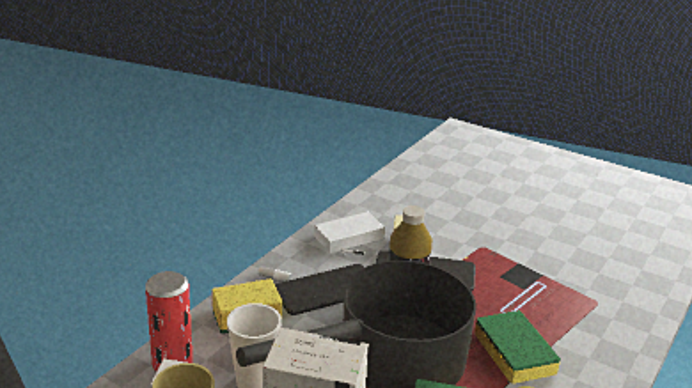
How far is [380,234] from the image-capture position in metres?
1.346

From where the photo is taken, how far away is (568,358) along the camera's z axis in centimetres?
112.0

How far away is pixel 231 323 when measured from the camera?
3.285 feet

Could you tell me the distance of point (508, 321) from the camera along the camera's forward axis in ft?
3.719

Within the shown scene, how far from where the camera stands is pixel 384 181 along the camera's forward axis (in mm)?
1526

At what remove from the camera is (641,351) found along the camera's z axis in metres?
1.141

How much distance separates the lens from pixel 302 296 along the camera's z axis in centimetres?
119.4

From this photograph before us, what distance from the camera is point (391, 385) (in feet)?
3.362

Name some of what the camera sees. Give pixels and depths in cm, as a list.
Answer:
- pot [400, 312]: 116.8 cm
- cup [251, 325]: 103.0 cm
- phone [314, 289]: 121.1 cm
